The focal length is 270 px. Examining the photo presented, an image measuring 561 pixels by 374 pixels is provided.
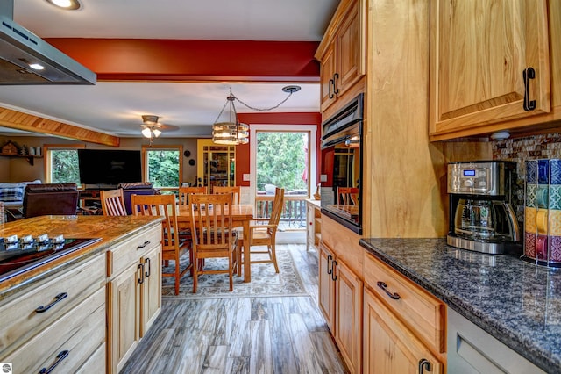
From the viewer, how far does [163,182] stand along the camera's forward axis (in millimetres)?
7836

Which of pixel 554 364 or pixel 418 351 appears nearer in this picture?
pixel 554 364

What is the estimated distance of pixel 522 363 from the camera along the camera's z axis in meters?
0.56

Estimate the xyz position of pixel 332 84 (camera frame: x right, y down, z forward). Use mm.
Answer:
(368, -721, 1902)

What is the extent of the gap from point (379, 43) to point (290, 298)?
7.60 feet

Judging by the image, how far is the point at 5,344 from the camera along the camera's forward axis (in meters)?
0.80

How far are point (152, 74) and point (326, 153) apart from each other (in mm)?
1697

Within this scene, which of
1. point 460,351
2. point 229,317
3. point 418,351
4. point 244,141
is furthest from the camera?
point 244,141

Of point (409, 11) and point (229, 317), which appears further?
point (229, 317)

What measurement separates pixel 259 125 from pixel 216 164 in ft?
8.64

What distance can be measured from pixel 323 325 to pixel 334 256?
2.56ft

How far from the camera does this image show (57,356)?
39.9 inches

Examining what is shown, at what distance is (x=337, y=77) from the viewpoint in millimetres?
1816

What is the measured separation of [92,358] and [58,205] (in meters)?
3.16

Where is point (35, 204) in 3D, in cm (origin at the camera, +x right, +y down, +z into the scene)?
(-313, 23, 345)

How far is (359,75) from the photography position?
141 cm

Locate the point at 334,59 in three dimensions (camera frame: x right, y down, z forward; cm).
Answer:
(37, -89, 187)

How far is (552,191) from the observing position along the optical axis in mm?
970

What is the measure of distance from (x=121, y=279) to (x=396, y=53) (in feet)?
6.31

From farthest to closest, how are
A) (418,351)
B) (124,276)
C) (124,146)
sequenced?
(124,146), (124,276), (418,351)

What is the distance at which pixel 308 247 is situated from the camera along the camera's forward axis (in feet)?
14.2

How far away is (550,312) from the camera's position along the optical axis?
66 centimetres

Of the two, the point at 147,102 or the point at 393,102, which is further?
the point at 147,102
